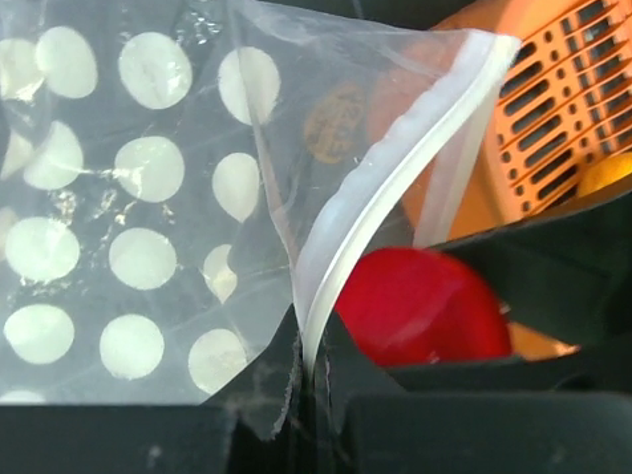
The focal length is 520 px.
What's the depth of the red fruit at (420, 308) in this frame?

15.9 centimetres

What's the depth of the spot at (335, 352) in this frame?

10.5 centimetres

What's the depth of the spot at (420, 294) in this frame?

16.3 centimetres

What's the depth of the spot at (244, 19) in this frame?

34.3 centimetres

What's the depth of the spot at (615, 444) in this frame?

3.2 centimetres

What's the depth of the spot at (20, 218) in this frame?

31.8 centimetres

